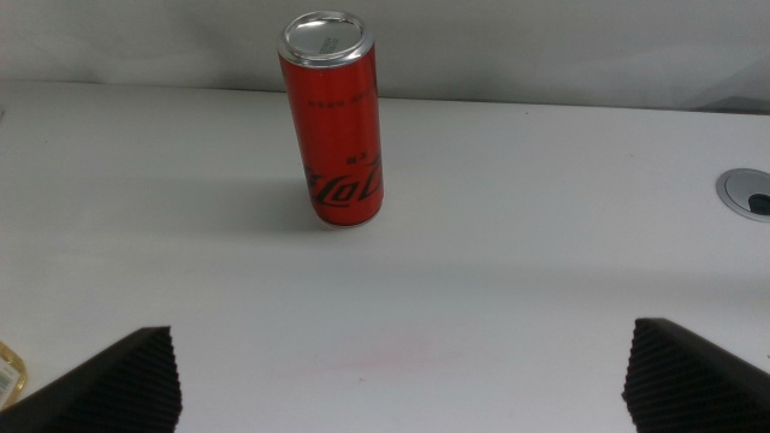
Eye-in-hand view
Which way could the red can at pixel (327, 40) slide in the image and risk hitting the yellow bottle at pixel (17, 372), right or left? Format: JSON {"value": "left"}
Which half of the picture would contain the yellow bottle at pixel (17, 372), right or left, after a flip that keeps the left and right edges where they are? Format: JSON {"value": "left"}
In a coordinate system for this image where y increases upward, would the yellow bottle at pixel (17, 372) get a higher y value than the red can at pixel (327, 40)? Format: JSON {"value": "no"}
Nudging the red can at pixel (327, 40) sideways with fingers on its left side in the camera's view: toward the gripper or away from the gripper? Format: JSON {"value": "toward the gripper"}
